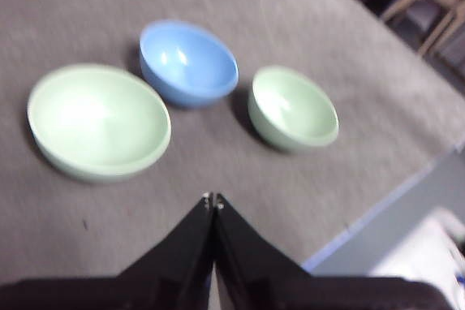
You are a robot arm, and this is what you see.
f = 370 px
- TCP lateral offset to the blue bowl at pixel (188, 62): left 4 centimeters
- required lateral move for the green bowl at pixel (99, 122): left
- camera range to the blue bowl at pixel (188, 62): 54 centimeters
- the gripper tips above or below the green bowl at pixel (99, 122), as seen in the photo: below
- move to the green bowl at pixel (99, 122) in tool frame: left 13 centimeters; down 6 centimeters; forward 28 centimeters
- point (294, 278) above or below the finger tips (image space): below
